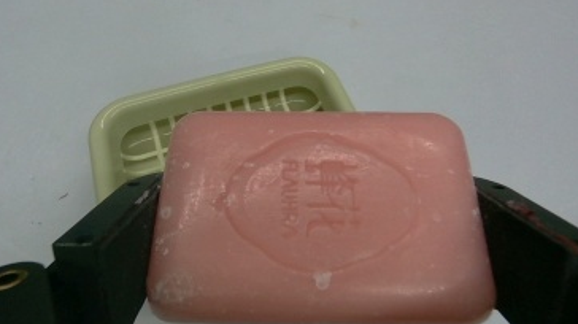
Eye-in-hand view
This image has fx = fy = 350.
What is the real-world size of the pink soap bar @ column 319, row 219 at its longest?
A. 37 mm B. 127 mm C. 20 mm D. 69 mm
D
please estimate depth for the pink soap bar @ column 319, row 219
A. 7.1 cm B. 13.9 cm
A
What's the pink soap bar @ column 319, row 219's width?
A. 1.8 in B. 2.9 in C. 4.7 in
A
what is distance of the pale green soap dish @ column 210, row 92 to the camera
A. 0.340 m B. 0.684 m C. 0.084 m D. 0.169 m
D
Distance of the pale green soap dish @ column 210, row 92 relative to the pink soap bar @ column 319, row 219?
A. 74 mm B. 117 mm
B
